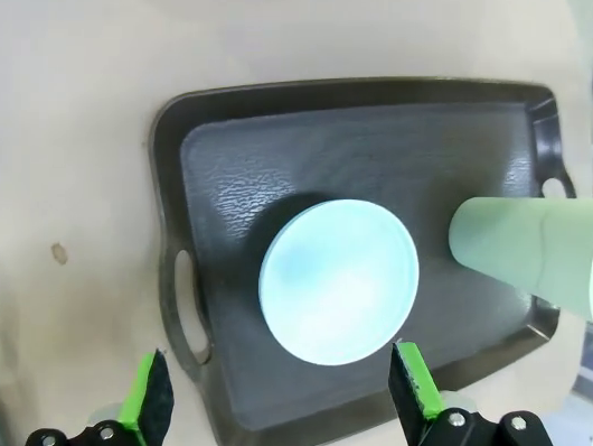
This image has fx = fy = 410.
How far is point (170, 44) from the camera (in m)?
0.254
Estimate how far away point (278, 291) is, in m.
0.250
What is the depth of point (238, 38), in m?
0.271
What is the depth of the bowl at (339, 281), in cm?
28.0
